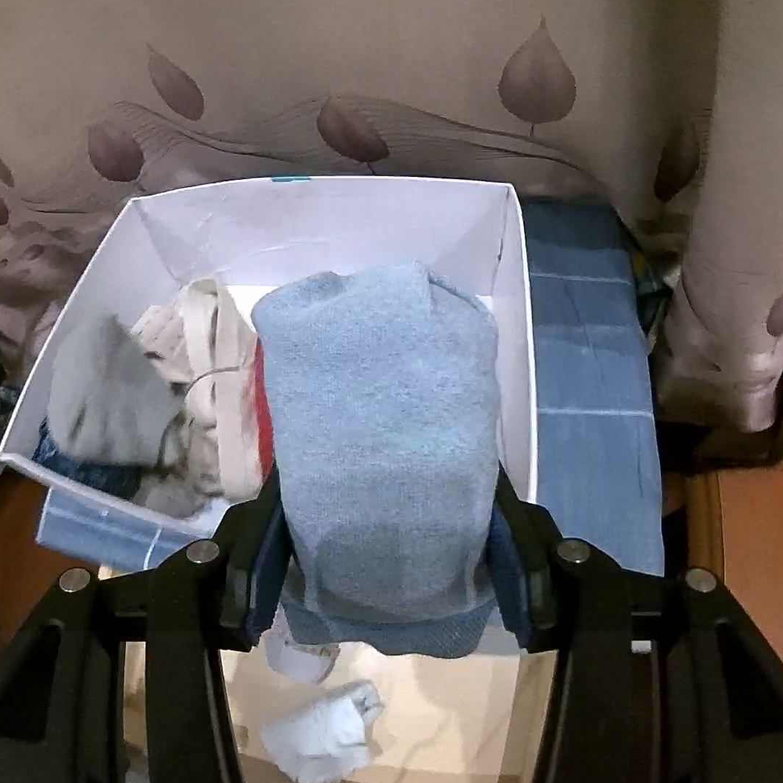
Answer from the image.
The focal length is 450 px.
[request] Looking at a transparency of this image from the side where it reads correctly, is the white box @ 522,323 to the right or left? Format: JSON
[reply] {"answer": "right"}
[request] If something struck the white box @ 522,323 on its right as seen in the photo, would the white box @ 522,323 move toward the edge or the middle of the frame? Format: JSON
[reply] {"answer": "the middle"}
